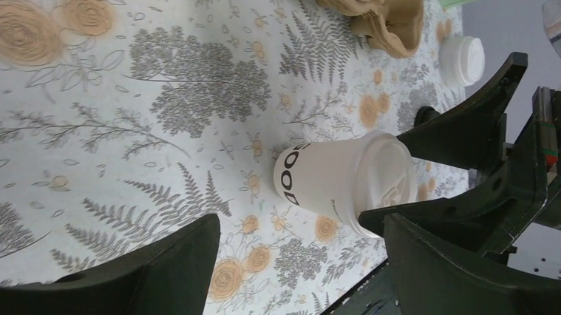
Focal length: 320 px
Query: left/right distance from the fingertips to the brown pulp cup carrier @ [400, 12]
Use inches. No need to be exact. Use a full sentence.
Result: The lateral offset of the brown pulp cup carrier @ [400, 12] from the gripper fingertips is 5 inches to the right.
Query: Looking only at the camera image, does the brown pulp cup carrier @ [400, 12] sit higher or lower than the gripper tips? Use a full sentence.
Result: The brown pulp cup carrier @ [400, 12] is higher in the camera image.
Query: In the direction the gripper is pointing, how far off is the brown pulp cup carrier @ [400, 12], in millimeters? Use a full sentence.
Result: In the gripper's forward direction, the gap from the tips to the brown pulp cup carrier @ [400, 12] measures 363 millimeters.
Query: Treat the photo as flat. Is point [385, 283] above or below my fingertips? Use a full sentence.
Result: Point [385, 283] appears below the fingertips in the photo.
